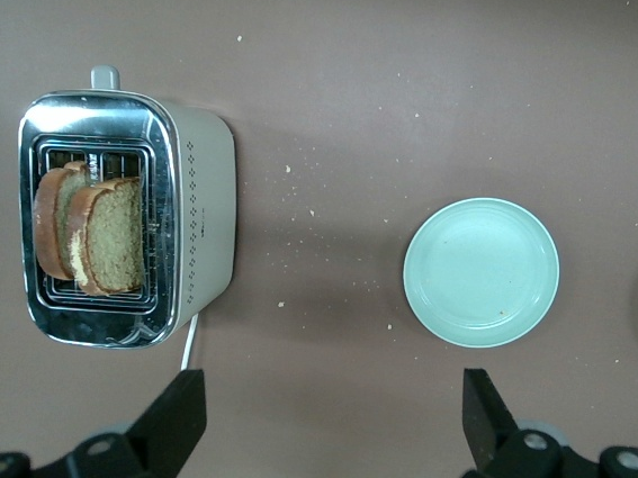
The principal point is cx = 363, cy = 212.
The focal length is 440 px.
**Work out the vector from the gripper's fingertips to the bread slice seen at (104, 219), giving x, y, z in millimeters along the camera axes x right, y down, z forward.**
-219, -56, 219

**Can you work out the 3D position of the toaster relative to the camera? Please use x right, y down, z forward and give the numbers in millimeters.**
-214, -72, 395

